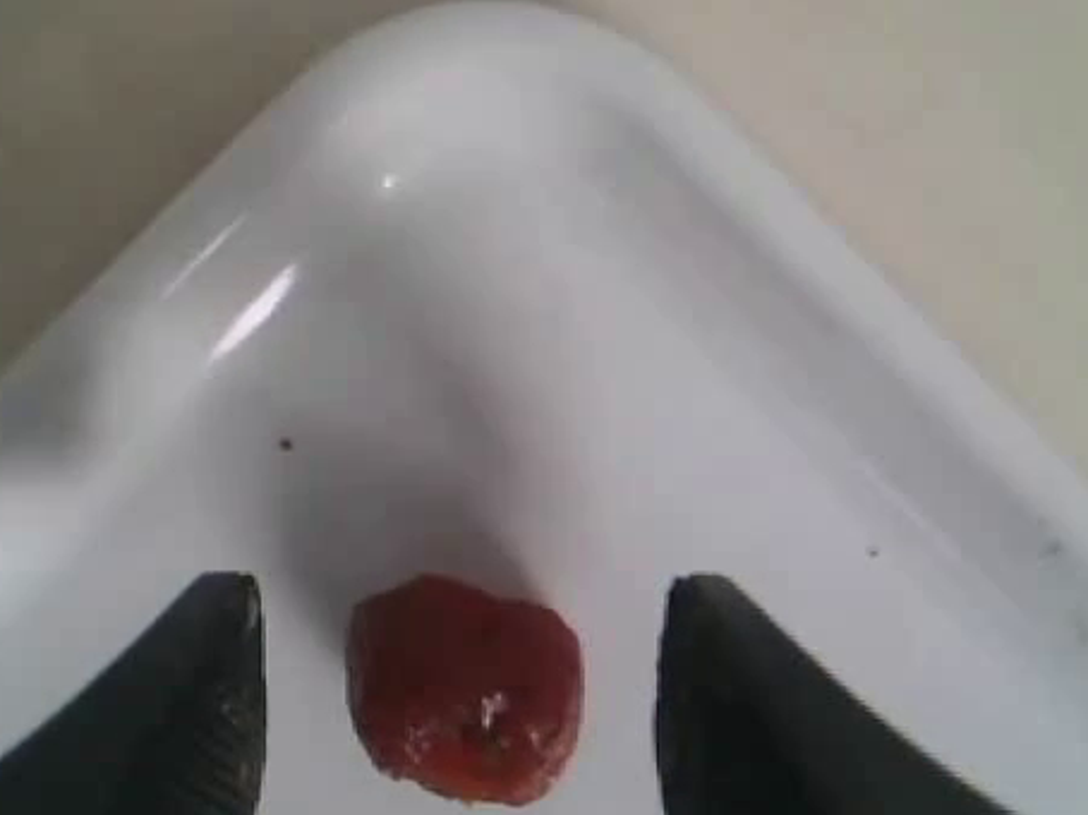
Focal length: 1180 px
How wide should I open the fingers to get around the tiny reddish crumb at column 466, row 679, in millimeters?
27 mm or so.
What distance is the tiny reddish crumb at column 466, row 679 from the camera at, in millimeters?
It's roughly 127 mm from the lens.
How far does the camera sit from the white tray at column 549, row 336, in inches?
5.6 in, roughly.
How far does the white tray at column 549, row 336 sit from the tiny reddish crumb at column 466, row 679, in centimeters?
I'd say 4.1 cm.
